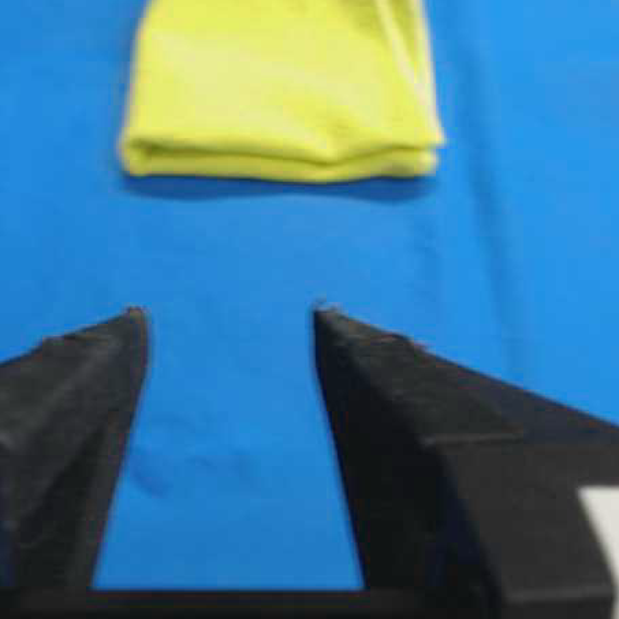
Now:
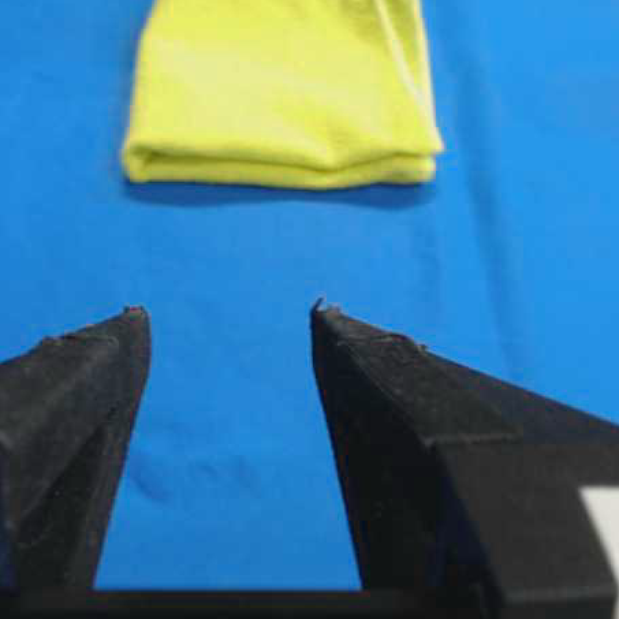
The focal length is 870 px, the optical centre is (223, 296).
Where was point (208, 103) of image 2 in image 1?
[206, 96]
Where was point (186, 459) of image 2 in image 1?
[185, 455]
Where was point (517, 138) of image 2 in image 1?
[517, 130]
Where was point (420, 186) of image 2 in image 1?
[419, 179]
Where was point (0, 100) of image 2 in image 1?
out of view
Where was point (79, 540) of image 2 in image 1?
on the gripper
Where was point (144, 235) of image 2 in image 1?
[142, 230]
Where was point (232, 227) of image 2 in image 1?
[231, 221]
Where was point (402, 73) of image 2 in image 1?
[401, 65]
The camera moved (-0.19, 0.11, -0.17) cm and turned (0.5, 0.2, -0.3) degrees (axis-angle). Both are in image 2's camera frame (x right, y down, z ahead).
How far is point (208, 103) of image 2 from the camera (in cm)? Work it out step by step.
Match in image 1: (206, 96)
Lens distortion: small
Without the rotation = (206, 96) rotated by (-0.5, -0.2, 0.3) degrees = (204, 104)
Parallax in x = 204 - 208 = -4 px, too small to triangulate
Estimated depth ≈ 42.1 cm
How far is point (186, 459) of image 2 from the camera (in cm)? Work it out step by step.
Match in image 1: (185, 455)
Lens distortion: small
Without the rotation = (185, 455) rotated by (-0.5, -0.2, 0.3) degrees = (181, 463)
Parallax in x = 181 - 186 = -5 px, too small to triangulate
Estimated depth ≈ 33.6 cm
